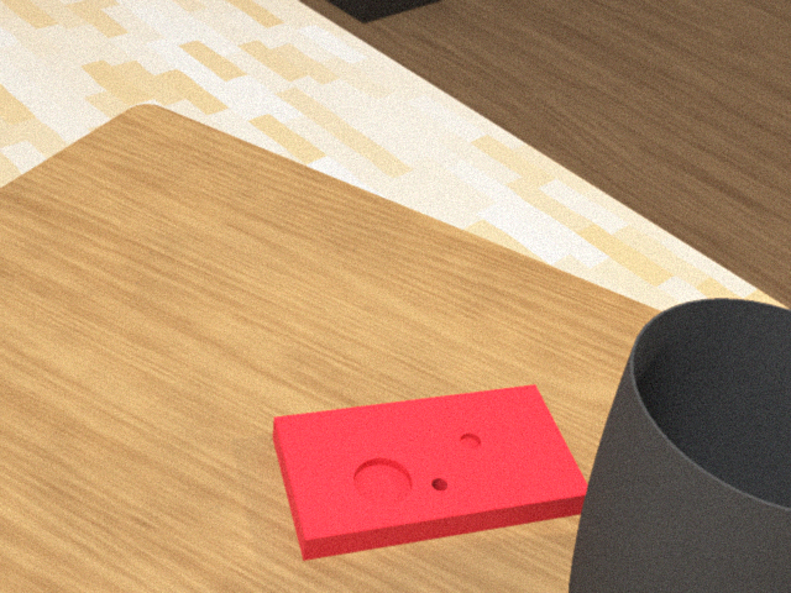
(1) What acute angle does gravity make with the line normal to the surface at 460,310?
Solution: 0°
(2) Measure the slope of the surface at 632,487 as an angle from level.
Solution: 89°
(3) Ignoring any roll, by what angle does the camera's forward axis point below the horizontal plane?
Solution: 40°
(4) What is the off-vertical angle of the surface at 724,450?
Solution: 5°
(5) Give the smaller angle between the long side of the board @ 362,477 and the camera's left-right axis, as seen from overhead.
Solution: 16°
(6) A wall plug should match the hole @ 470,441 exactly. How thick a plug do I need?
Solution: 1 centimeter
